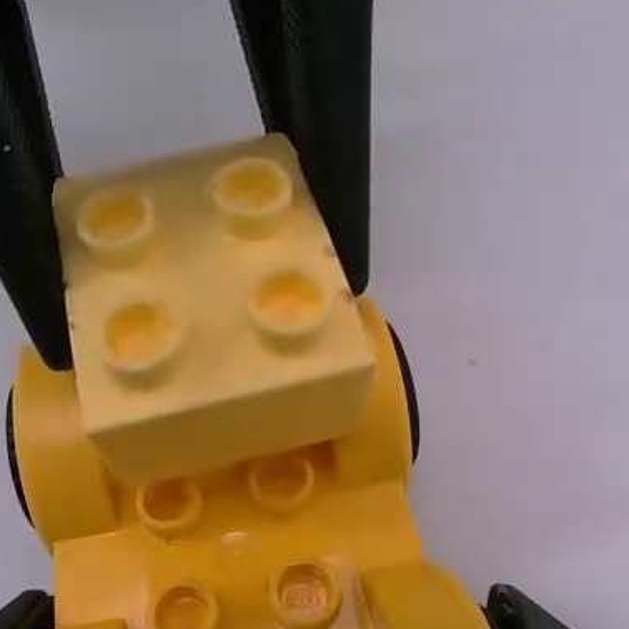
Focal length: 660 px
How wide does the pale block measure?
3.2 cm

Estimate how far from the lens the pale block is.
7.5 cm

